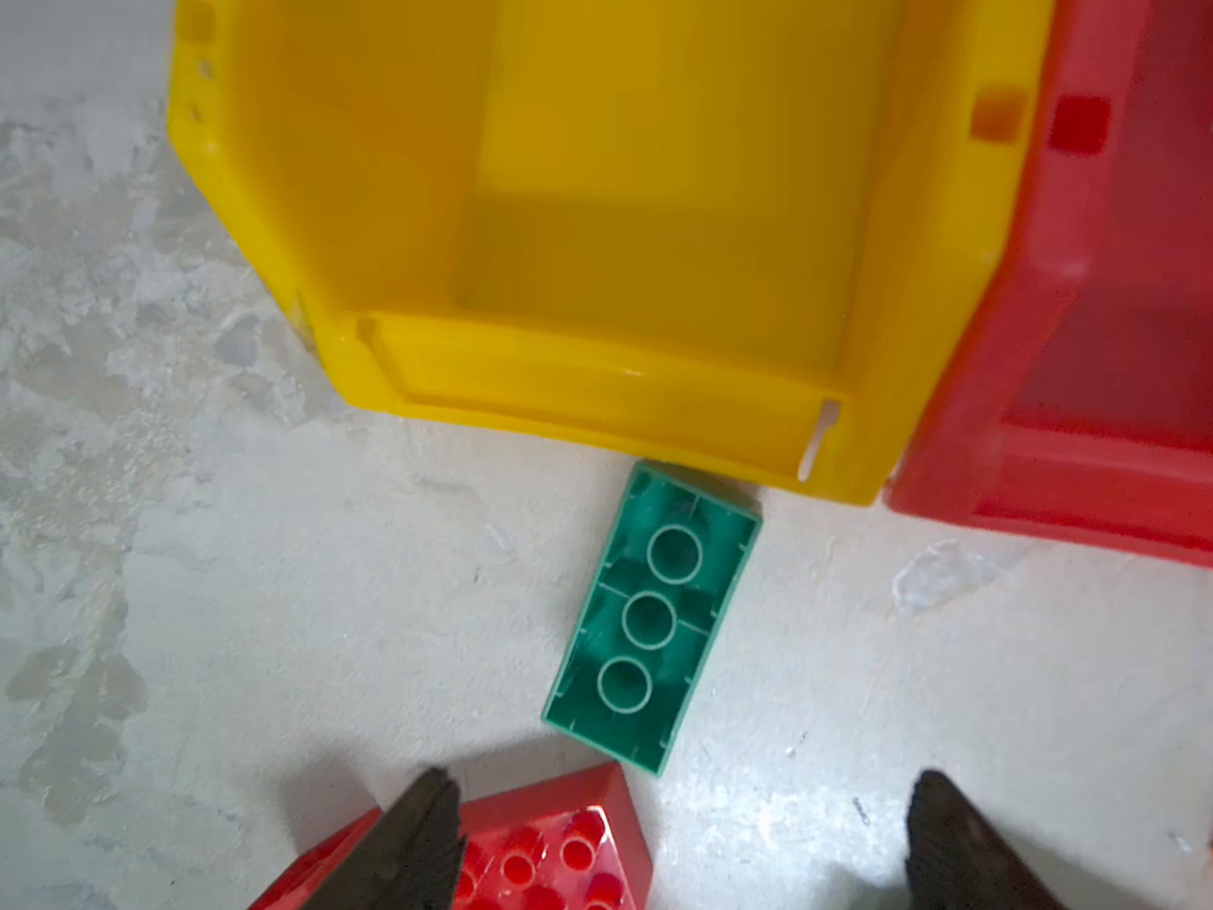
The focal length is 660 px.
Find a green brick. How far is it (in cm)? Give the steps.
Pixel: (684, 533)
Opposite edges: (590, 589), (713, 638)
Apparent size = √((713 - 590)² + (638 - 589)²) = 132 px
Real size ≈ 3.2 cm
Distance from the camera = focal length × real size / apparent size = 660 × 3.2 / 132 = 16.0 cm
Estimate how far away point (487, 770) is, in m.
0.187
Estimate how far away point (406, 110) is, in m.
0.136
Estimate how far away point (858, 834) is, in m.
0.175
